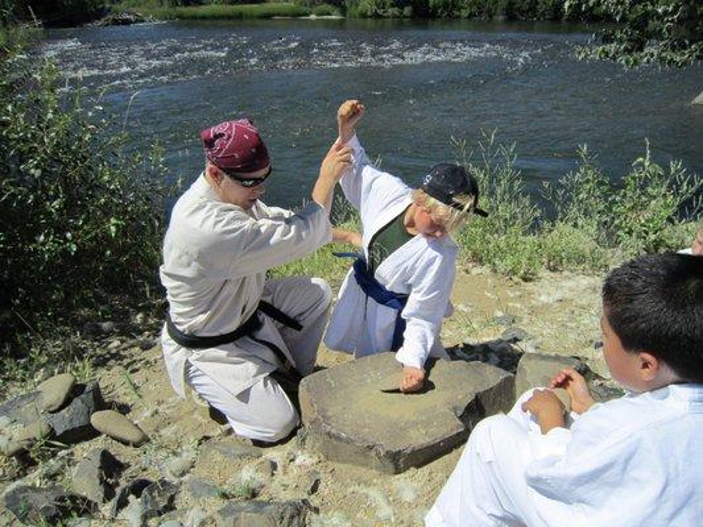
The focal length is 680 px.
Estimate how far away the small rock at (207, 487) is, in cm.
282.8
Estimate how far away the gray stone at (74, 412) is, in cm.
331.1
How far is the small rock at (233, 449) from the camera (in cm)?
310.2
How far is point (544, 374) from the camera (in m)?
3.307
